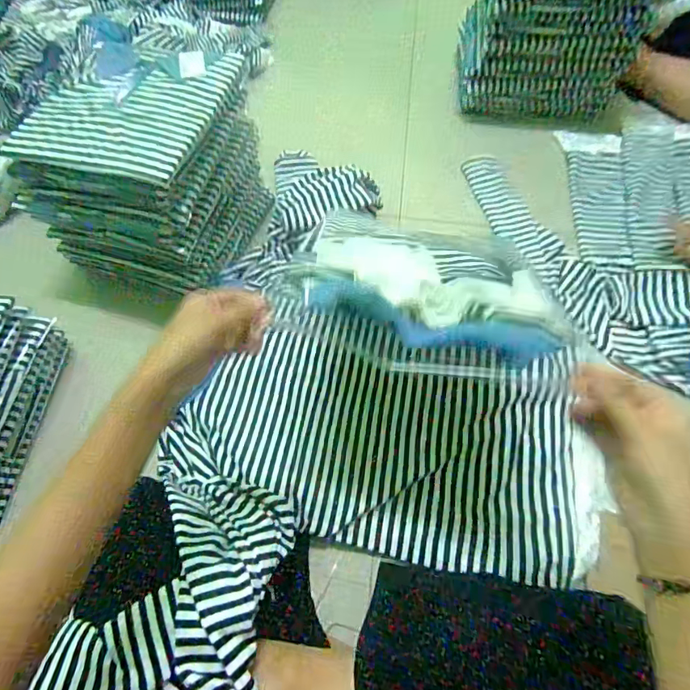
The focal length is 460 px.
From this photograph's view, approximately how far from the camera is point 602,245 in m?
0.84

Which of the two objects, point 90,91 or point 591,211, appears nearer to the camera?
point 90,91

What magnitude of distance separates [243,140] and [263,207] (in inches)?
5.97

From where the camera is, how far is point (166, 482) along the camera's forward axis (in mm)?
551

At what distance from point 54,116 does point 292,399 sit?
51.0cm

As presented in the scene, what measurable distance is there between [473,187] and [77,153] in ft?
2.26

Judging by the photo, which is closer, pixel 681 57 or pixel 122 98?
pixel 122 98

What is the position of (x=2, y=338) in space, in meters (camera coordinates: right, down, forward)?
(-0.459, -0.008, 0.550)

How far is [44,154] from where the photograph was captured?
1.753ft

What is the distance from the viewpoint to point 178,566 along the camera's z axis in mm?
468

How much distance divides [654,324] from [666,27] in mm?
619

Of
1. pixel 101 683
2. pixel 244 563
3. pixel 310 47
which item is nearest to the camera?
pixel 101 683

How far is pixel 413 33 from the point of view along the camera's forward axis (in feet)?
3.92

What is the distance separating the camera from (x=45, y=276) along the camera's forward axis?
826 millimetres

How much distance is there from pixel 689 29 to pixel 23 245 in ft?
4.36

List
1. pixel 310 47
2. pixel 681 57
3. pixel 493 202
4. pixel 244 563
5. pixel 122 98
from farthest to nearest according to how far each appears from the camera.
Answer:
1. pixel 310 47
2. pixel 681 57
3. pixel 493 202
4. pixel 122 98
5. pixel 244 563

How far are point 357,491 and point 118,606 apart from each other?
11.54 inches

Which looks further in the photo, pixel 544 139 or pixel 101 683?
pixel 544 139

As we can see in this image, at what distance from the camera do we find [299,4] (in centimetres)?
120.6

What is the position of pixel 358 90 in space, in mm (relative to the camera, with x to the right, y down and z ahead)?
(23, -617, 1079)

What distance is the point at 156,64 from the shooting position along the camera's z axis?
61.2 cm

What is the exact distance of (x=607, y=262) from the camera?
81.5 centimetres

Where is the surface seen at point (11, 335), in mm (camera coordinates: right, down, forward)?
(-456, -13, 562)
